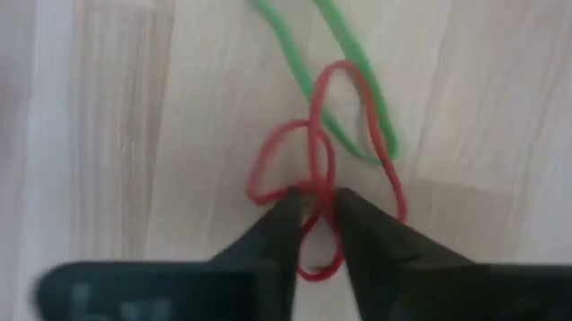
I'd like the distance from the camera to the spot at [546, 243]. (in cm) Answer: about 10.1 centimetres
distance camera the spot at [557, 156]
(in cm) Answer: about 9.6 centimetres
Tell me how far it is between the spot at [392, 29] and the spot at [546, 243]. (in cm) Answer: about 9.0 centimetres
does the camera sit more than 20 centimetres from the spot at [87, 254] Answer: nope
The spot at [121, 102] and the spot at [557, 156]: distance in cm? Answer: about 14.0 centimetres
What's the as-the-crow-flies distance from the spot at [87, 254] to the spot at [42, 66] in cm? Answer: about 6.0 centimetres
